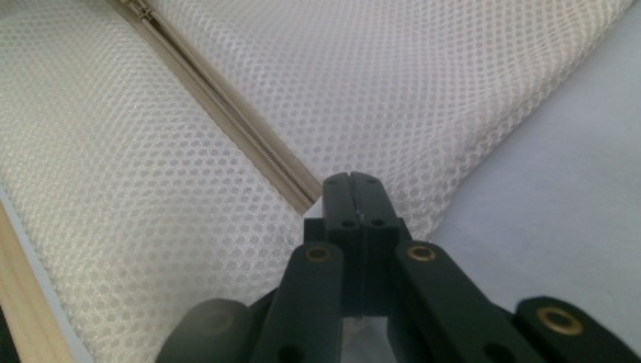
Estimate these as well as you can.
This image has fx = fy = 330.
Input: Check whether the point at 318,99 lies at a greater depth than the point at 121,43.
Output: no
Input: Check whether the point at 422,27 lies at a greater depth than the point at 94,233.
Output: yes
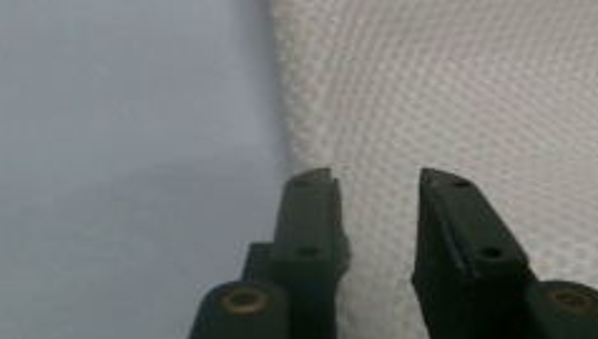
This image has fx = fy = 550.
Input: Check whether the point at 66,18 lies at a greater depth than the point at 506,312.
Output: yes
